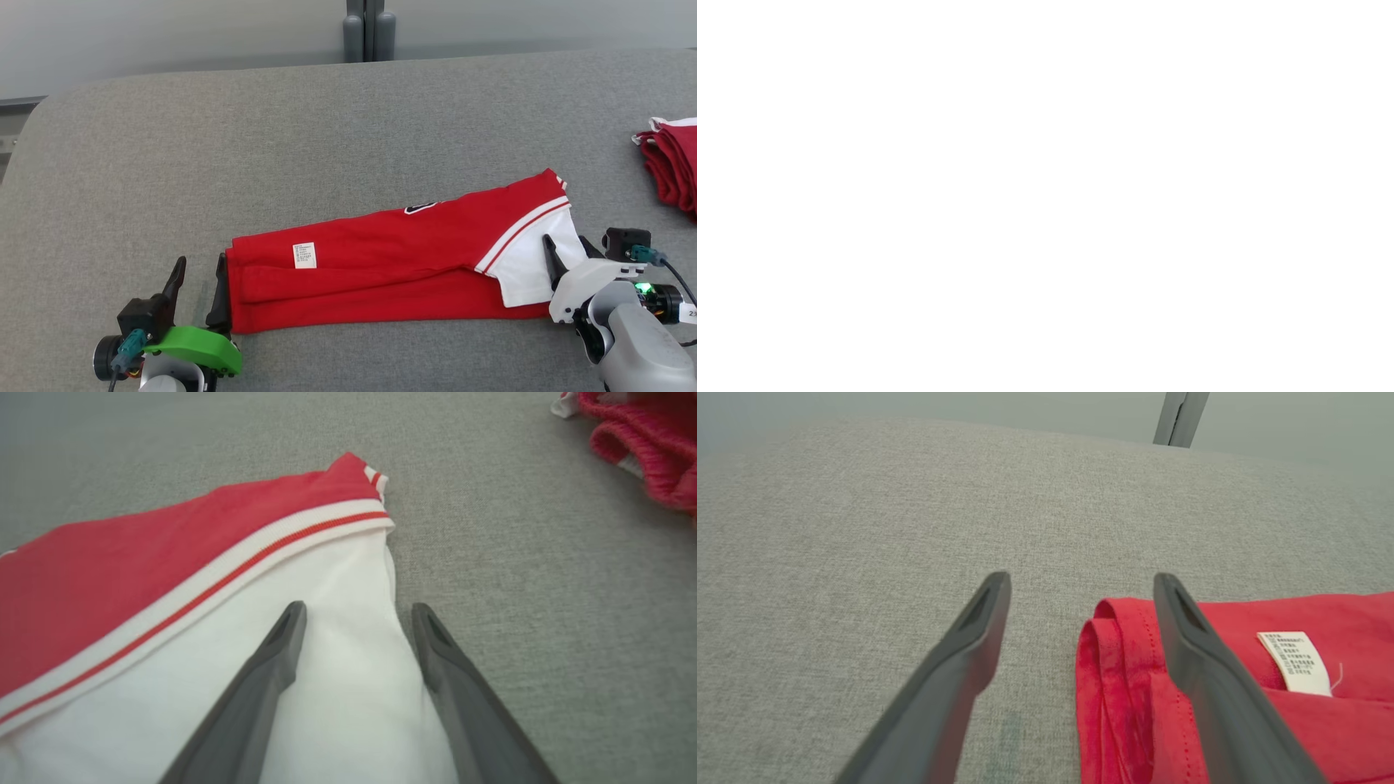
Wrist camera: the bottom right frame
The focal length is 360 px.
The distance between the lens and the red hem at (1372, 723) is 14.5 centimetres.
The estimated depth of point (933, 608) from the camera is 18.9 centimetres.
Point (1042, 571) lies at roughly 20.9 centimetres from the camera.
